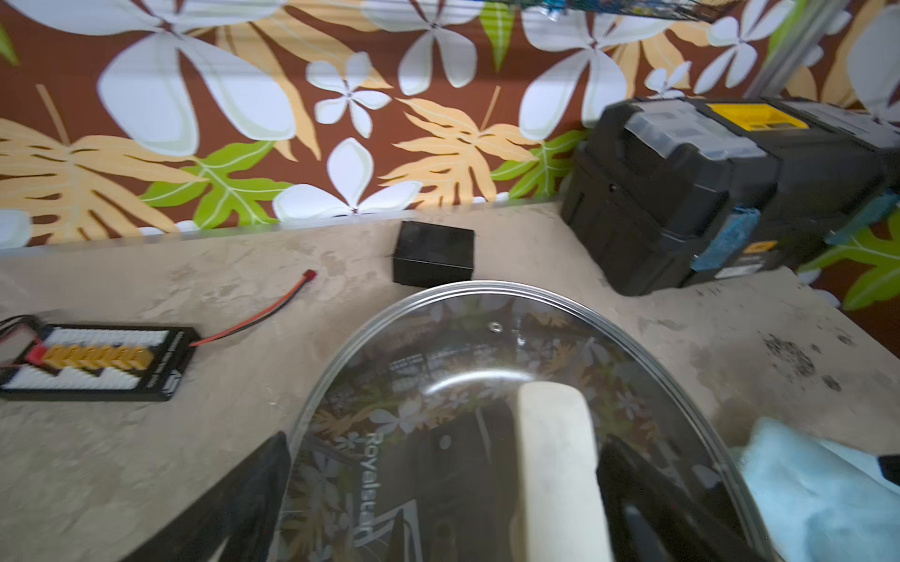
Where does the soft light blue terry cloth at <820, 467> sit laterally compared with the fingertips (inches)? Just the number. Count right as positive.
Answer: 12.8
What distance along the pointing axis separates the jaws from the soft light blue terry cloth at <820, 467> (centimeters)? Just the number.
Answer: 11.1
